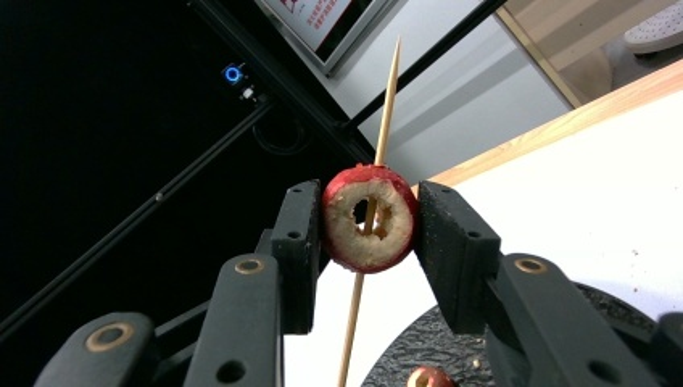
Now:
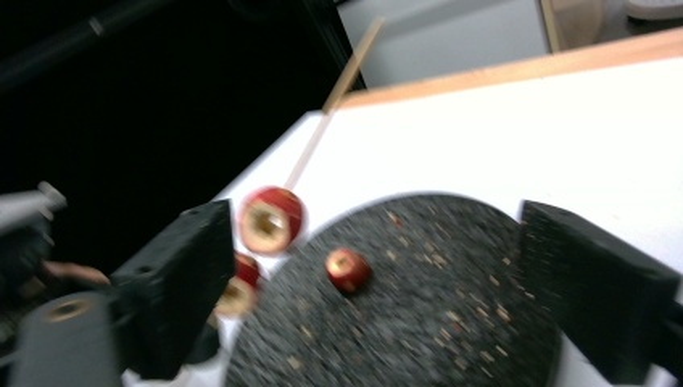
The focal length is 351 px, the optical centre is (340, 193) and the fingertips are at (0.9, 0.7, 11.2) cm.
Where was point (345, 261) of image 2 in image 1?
[427, 381]
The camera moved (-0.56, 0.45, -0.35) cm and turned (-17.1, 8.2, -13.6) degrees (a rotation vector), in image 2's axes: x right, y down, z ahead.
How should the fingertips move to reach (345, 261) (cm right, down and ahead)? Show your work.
In image 1: (427, 381)
Lens distortion: small
Without the rotation = (427, 381) rotated by (17.1, -8.2, 13.6) degrees = (340, 268)
Shift in y = 268 - 261 = 7 px, too small to triangulate
Depth by eye ≈ 25.2 cm
Right of the camera = (x - centre x) × depth / focal length = (345 - 340) × 25.2 / 351 = 0.4 cm
Down from the camera = (y - centre y) × depth / focal length = (261 - 193) × 25.2 / 351 = 4.9 cm
Offset = (right, down, depth) - fingertips = (0.4, 4.9, 25.2) - (0.9, 0.7, 11.2) = (-0.5, 4.2, 14.0) cm
Between the fingers? no
